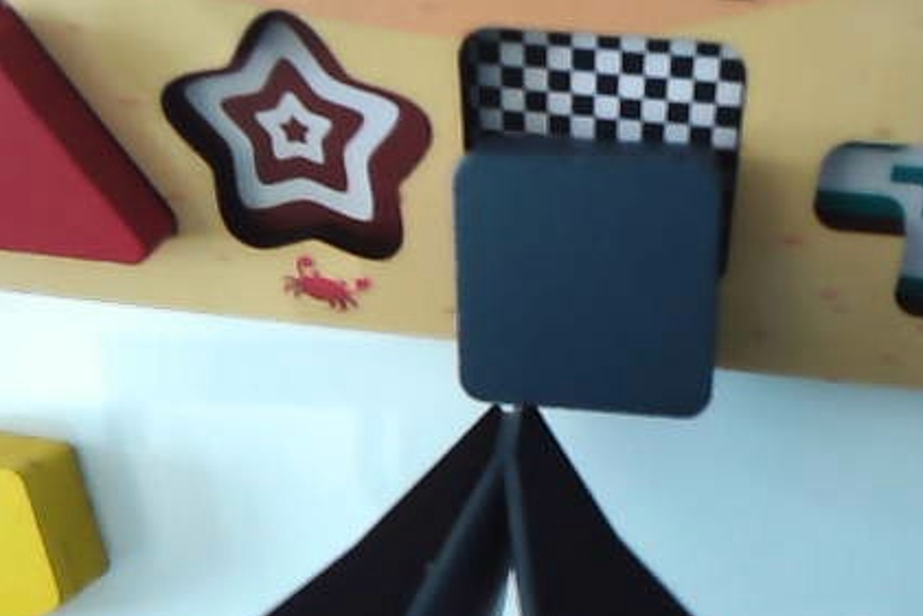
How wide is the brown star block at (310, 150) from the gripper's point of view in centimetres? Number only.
3.5
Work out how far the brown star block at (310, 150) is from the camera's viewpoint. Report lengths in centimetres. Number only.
14.0
